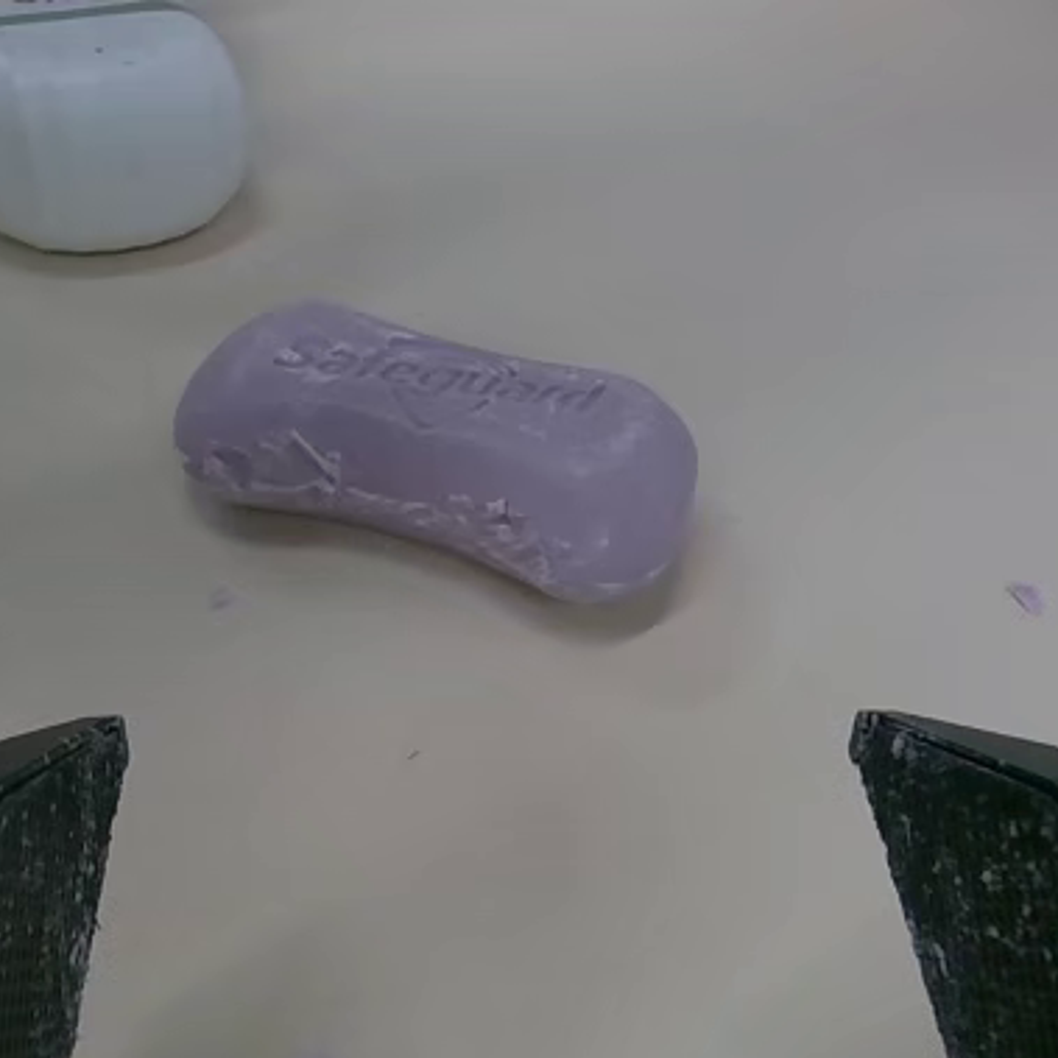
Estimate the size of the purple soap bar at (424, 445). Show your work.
Real size ≈ 8.3 cm
Opposite edges: (187, 386), (688, 511)
Size in pixels = sqrt((688 - 187)^2 + (511 - 386)^2) = 516 px
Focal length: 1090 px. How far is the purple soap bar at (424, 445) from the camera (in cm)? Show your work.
Depth = focal length * real size / size in pixels = 1090 * 8.3 / 516 = 17.5 cm
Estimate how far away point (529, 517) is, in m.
0.16
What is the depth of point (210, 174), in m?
0.23
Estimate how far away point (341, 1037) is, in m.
0.13
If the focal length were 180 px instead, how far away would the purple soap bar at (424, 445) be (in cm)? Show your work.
Depth = focal length * real size / size in pixels = 180 * 8.3 / 516 = 2.9 cm
